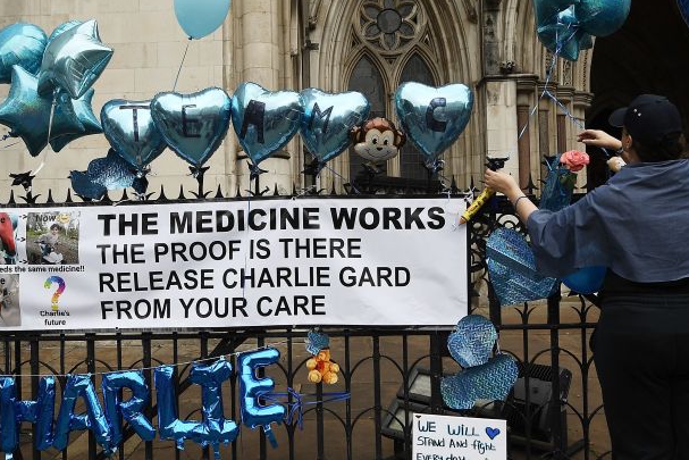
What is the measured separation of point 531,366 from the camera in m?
4.68

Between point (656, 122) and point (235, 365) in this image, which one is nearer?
point (656, 122)

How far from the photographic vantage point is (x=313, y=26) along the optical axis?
12456 millimetres

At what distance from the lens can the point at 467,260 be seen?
147 inches

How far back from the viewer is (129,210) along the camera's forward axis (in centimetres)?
368

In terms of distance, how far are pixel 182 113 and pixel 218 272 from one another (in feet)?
3.01

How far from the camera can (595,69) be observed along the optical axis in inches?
806

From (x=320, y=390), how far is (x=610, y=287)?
1.64 meters

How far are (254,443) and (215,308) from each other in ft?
6.59

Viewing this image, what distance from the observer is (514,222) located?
3.84m

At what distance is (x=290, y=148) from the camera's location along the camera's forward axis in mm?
9770

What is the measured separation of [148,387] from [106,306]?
21.6 inches

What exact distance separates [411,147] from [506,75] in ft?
7.37

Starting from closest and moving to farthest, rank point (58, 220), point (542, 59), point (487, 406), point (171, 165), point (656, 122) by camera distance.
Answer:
point (656, 122), point (58, 220), point (487, 406), point (171, 165), point (542, 59)

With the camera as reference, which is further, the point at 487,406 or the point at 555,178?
the point at 487,406

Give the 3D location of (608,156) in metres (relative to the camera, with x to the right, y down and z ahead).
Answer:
(1.46, -0.41, 3.74)

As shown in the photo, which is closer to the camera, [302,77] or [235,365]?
[235,365]

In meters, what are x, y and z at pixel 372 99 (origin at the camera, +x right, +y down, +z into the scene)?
(0.55, -2.68, 13.48)

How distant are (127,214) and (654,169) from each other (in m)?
2.70

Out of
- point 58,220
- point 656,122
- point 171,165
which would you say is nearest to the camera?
point 656,122

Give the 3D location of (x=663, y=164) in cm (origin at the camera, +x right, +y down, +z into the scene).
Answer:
(140, -29, 299)

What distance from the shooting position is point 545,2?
367 cm

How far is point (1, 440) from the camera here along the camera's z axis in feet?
12.2
